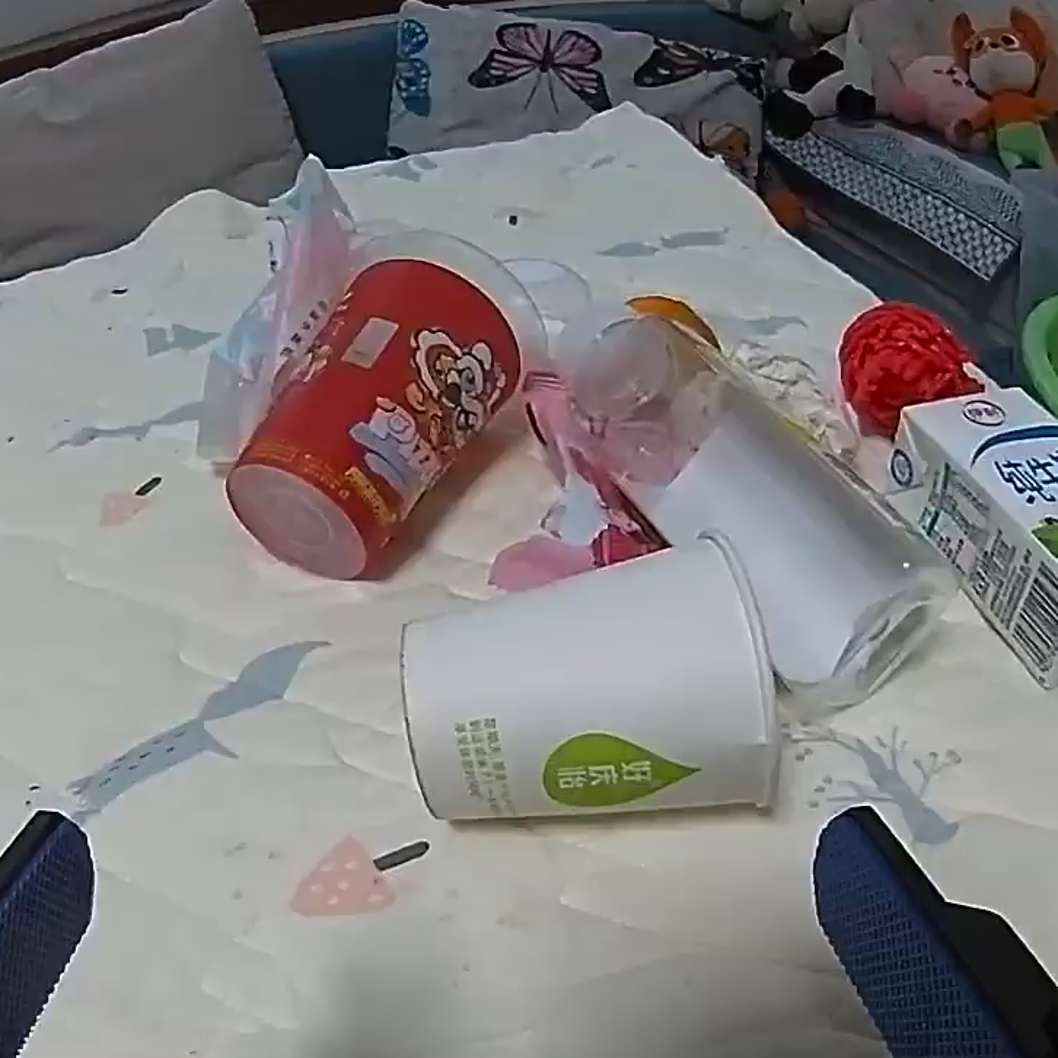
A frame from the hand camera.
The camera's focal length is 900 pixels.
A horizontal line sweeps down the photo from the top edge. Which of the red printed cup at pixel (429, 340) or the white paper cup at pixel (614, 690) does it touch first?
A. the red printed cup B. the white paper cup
A
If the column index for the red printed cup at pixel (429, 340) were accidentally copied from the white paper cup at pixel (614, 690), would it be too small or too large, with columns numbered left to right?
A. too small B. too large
B
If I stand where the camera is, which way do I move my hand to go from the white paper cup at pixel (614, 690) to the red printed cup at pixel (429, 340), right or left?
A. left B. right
A
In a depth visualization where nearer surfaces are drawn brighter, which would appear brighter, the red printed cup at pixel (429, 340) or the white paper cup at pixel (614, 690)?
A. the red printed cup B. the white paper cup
B
